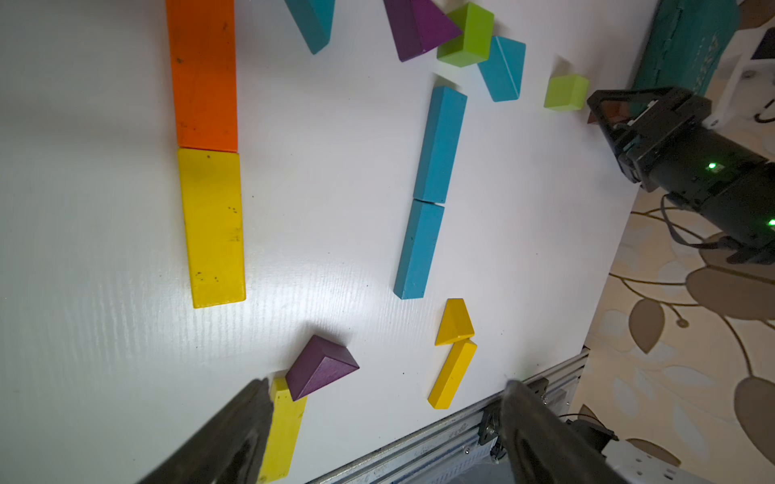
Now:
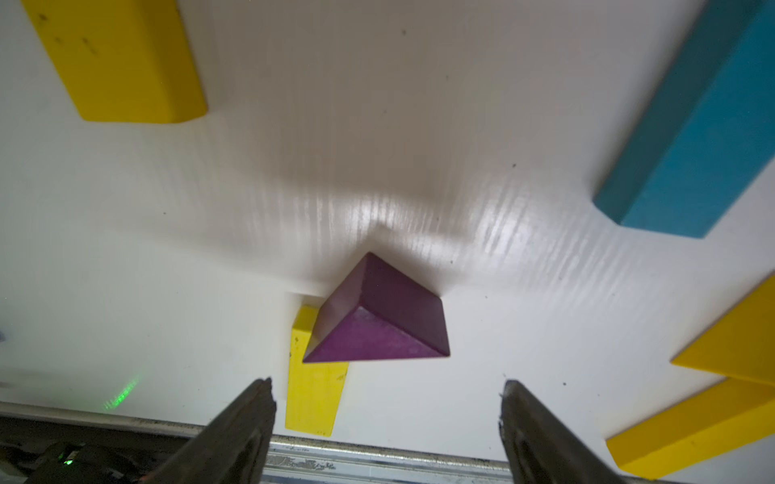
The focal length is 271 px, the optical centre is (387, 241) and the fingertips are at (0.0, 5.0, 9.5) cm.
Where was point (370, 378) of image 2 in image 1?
[316, 410]
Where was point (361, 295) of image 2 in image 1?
[321, 352]
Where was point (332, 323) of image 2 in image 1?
[307, 372]
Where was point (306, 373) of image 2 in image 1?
[282, 419]
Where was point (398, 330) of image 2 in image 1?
[339, 362]
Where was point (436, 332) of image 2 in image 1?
[352, 359]
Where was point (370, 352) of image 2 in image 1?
[327, 379]
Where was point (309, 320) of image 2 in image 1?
[282, 384]
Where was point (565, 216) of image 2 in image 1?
[384, 298]
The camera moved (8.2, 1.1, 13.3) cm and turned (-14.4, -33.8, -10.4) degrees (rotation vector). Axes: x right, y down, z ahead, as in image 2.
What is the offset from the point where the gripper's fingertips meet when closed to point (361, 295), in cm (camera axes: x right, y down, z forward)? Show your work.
In image 1: (321, 352)
Lens distortion: small
With the camera's turn undone = (321, 352) rotated by (14.4, 33.8, 10.4) degrees = (473, 280)
Shift in x = 473 - 361 = 112 px
Pixels from centre = 473 - 387 = 86 px
Depth = (focal length * move right - pixels from centre * move ahead) / shift = (271 * 8.2 - 86 * 13.3) / 112 = (2222.2 - 1143.8) / 112 = 1078.4 / 112 = 9.6 cm
Right of the camera = (x - centre x) * depth / focal length = (361 - 387) * 9.6 / 271 = -0.9 cm
Down from the camera = (y - centre y) * depth / focal length = (295 - 241) * 9.6 / 271 = 1.9 cm
Offset = (right, down, depth) - fingertips = (-0.9, 1.9, 9.6) - (0.0, 5.0, 9.5) = (-0.9, -3.1, 0.1) cm
Would the fingertips close on that exact spot? no
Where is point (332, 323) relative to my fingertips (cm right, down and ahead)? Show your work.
In image 1: (307, 372)
Lens distortion: small
With the camera's turn undone = (307, 372) rotated by (14.4, 33.8, 10.4) degrees = (457, 293)
Shift in x = 457 - 332 = 125 px
Pixels from centre = 457 - 387 = 70 px
Depth = (focal length * move right - pixels from centre * move ahead) / shift = (271 * 8.2 - 70 * 13.3) / 125 = (2222.2 - 931) / 125 = 1291.2 / 125 = 10.3 cm
Right of the camera: about -2.1 cm
Down from the camera: about 2.9 cm
Offset = (right, down, depth) - fingertips = (-2.1, 2.9, 10.3) - (0.0, 5.0, 9.5) = (-2.1, -2.1, 0.8) cm
Would the fingertips close on that exact spot? no
